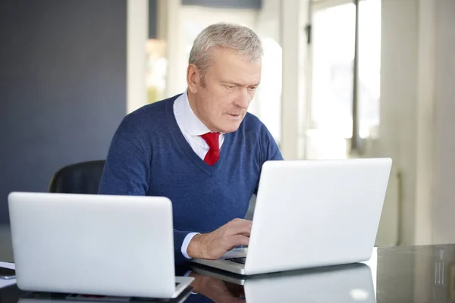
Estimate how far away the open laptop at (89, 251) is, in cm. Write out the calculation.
Edges: (16, 272), (193, 279)
Real span: about 35.0 cm
Span in the image = sqrt((193 - 16)^2 + (279 - 272)^2) = 177 px
Focal length: about 1050 px
Depth = focal length * real span / span in the image = 1050 * 35.0 / 177 = 207.6 cm
